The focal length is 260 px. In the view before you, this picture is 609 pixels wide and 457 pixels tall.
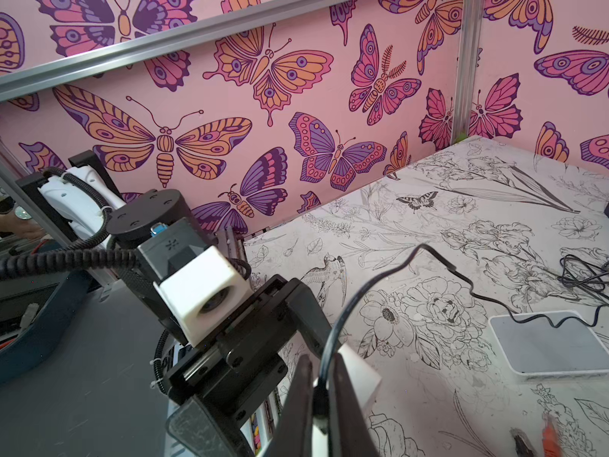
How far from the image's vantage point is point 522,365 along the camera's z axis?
27.6 centimetres

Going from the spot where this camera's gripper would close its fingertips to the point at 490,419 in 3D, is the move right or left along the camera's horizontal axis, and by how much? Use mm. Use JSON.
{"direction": "right", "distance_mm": 195}

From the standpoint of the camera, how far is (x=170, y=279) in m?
0.12

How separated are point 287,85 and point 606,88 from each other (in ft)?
1.99

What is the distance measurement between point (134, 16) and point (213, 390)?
556 millimetres

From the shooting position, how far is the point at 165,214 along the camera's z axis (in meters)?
0.20

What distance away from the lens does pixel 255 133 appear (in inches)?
23.15

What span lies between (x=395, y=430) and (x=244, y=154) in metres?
0.54

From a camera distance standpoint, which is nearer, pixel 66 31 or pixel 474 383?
pixel 474 383

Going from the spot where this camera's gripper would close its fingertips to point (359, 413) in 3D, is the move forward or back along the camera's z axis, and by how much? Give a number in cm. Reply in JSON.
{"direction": "back", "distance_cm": 2.8}

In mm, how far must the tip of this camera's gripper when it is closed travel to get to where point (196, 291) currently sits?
64

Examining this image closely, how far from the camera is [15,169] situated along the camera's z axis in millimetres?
485

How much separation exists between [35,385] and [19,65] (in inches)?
19.34

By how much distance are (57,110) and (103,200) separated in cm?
28.4

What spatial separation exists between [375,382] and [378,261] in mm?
368

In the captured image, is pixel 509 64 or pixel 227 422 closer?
pixel 227 422

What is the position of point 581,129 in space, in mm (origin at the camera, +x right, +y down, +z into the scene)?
(569, -190, 491)

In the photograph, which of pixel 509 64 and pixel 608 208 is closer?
pixel 608 208

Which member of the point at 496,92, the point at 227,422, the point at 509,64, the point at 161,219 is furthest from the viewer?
the point at 496,92

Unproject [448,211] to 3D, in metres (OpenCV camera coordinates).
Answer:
(0.297, -0.032, 0.510)

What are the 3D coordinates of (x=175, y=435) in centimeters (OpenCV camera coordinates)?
(-7.0, 10.6, 14.7)

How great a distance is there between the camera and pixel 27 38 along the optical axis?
42.0cm

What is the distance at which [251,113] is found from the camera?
567 mm

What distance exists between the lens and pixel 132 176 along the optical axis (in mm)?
558

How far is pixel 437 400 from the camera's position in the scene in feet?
0.97

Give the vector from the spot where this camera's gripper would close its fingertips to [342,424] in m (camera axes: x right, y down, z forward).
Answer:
(0.005, -0.003, -0.031)

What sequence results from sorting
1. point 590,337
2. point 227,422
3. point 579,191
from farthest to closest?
point 579,191
point 590,337
point 227,422
